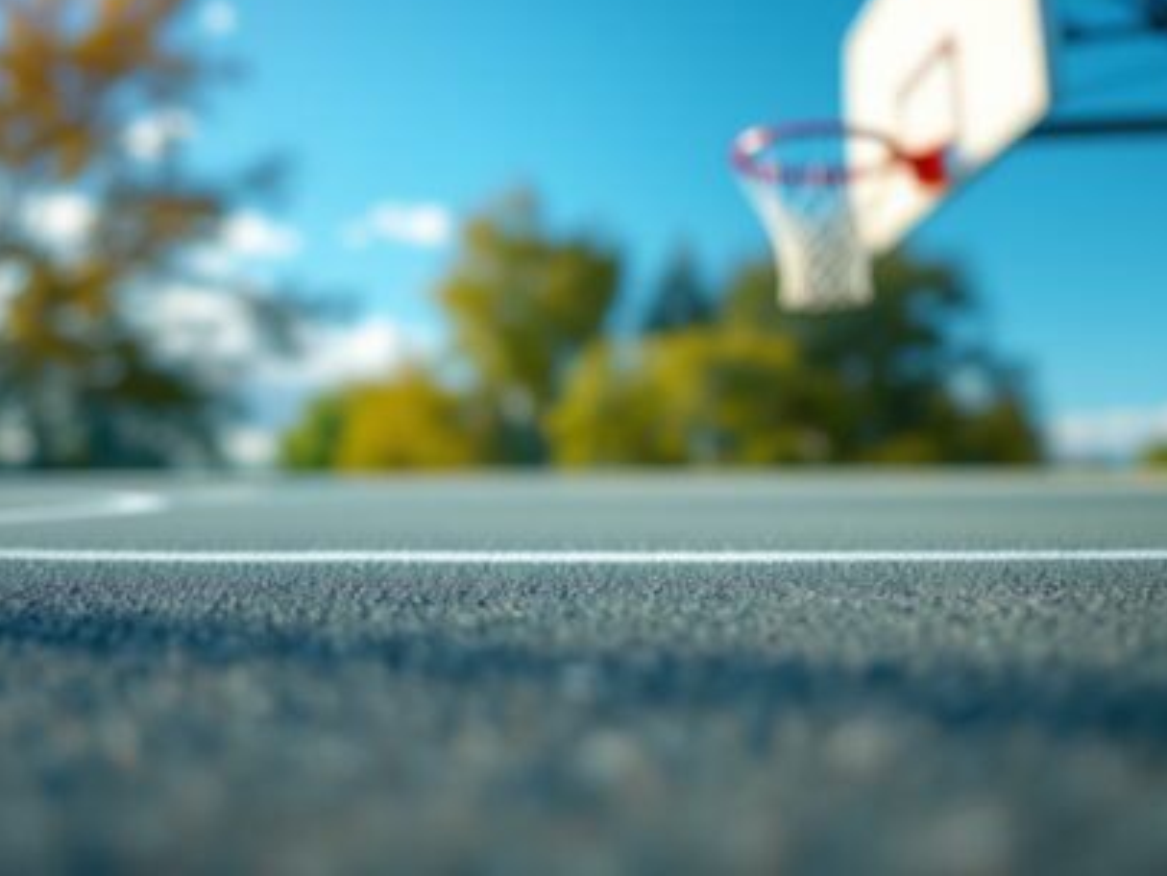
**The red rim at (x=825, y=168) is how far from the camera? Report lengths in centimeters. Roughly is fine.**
Maybe 310 cm.

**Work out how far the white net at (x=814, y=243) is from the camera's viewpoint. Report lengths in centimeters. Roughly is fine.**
Close to 324 cm.

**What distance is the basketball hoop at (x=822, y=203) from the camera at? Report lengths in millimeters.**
Around 3170 mm.

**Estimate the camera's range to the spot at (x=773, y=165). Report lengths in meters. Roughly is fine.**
It's roughly 3.06 m from the lens.

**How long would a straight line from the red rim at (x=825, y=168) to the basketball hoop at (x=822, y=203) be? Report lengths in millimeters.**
The distance is about 120 mm.

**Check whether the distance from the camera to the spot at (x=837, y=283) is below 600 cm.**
Yes

